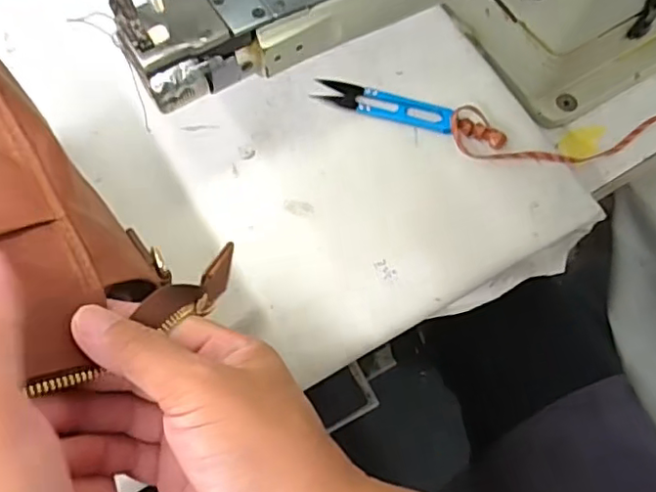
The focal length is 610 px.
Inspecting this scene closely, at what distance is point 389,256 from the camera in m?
0.387

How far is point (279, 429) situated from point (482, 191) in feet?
0.757

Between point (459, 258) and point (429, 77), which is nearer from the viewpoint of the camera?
point (459, 258)

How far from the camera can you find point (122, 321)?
25.9cm

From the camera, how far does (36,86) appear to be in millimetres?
434

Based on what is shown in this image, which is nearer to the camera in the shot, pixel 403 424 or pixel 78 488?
pixel 78 488

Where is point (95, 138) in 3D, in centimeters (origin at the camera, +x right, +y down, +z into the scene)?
(-15.8, -7.3, 41.8)

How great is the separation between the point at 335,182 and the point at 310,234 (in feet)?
0.134

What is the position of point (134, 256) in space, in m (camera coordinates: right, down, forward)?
(-0.094, 0.005, 0.299)

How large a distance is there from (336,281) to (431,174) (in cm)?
9.7

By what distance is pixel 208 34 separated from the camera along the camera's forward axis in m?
0.280

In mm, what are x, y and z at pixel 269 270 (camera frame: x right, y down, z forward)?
(-37, 15, 383)

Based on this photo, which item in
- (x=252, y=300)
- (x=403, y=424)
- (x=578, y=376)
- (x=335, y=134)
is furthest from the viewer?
(x=403, y=424)

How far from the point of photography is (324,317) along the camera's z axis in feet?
1.208

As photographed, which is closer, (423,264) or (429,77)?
(423,264)

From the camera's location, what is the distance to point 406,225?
39.5cm

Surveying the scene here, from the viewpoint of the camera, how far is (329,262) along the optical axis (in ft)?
1.261

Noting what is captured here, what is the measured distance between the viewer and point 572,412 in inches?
18.70

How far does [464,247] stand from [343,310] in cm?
8.8

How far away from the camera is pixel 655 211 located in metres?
0.635

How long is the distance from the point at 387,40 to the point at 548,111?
0.128 meters

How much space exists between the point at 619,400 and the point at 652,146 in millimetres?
199

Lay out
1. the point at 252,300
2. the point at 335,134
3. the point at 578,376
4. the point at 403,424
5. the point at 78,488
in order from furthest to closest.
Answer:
the point at 403,424
the point at 578,376
the point at 335,134
the point at 252,300
the point at 78,488
